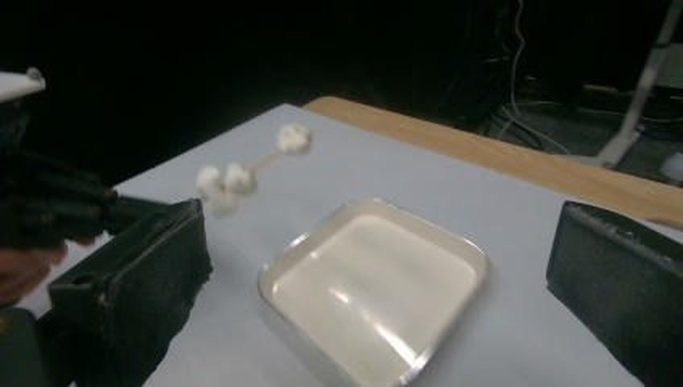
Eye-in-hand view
How wide should I open the fingers to get around the marshmallow @ (240, 181)? Measure in centimetres.
~1.7 centimeters

How much distance lies between the tray @ (371, 282) and the marshmallow @ (240, 181), point to point? Measure in centimetres.
~14.4 centimeters

Estimate depth: the marshmallow @ (240, 181). Measure in centimetres.
~21.5 centimeters

